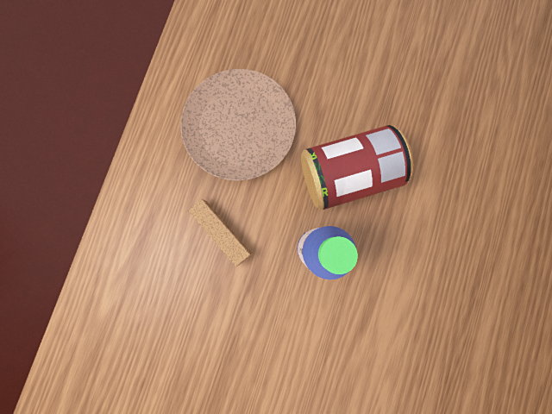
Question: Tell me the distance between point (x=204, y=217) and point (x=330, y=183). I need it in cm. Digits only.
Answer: 15.6

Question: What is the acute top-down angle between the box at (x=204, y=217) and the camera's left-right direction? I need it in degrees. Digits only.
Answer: 48

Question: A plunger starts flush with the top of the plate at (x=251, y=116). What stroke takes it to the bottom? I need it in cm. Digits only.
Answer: 1.2

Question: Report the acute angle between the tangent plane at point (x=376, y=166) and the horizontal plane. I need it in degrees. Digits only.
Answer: 16

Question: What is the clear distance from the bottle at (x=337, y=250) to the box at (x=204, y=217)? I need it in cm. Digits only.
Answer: 5.8

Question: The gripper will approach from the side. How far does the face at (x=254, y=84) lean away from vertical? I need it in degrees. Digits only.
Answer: 62

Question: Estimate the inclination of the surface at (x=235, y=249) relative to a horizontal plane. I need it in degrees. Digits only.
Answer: 0

